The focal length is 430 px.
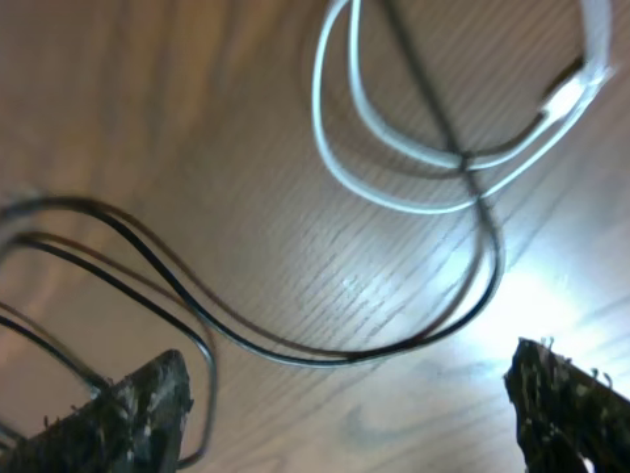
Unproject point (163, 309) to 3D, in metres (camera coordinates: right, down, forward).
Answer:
(-0.088, 0.043, 0.255)

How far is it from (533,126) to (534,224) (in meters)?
0.048

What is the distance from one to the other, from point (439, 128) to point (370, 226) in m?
0.058

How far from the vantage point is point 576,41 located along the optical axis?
16.6 cm

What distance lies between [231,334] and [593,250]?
20.3cm

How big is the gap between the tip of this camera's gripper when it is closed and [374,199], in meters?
0.126

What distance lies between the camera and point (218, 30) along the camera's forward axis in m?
0.183

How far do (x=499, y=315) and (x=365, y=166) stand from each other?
11.3 centimetres

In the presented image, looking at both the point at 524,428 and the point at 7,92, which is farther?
the point at 7,92

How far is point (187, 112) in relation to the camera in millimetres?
200

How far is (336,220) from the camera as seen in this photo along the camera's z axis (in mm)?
215

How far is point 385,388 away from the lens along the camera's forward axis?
0.262 m

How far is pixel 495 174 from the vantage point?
0.636ft

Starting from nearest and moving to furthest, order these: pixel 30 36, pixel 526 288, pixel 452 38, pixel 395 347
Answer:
pixel 452 38 → pixel 30 36 → pixel 526 288 → pixel 395 347

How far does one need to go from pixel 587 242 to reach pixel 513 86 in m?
0.088

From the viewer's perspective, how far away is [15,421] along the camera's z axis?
0.318 meters

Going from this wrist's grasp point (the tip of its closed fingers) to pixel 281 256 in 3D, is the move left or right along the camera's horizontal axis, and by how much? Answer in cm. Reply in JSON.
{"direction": "left", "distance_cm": 2.3}

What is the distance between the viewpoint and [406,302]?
232 millimetres

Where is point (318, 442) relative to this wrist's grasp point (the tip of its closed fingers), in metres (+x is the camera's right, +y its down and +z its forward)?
(-0.002, 0.107, 0.197)

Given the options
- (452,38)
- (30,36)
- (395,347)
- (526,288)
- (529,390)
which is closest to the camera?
(529,390)

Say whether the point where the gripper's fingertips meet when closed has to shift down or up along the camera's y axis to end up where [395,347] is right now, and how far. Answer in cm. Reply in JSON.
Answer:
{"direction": "down", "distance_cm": 3.0}

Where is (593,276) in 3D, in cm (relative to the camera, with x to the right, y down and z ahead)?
(14.4, 2.1, 21.1)

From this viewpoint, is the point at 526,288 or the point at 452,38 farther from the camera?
the point at 526,288

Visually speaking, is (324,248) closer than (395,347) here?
Yes

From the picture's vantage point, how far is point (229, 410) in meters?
0.287

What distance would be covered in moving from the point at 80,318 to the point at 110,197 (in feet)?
0.291

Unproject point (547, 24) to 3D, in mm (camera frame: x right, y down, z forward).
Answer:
(94, -85, 164)
